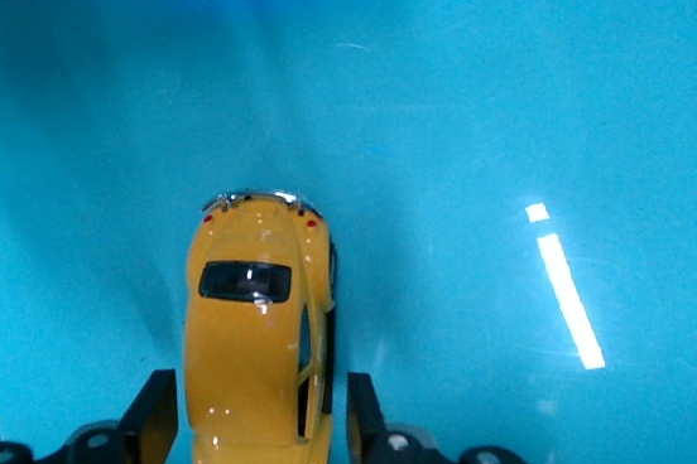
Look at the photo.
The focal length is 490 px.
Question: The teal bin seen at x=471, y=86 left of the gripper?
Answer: no

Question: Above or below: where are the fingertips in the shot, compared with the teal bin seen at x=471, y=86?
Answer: below

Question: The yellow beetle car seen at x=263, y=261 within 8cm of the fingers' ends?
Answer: yes

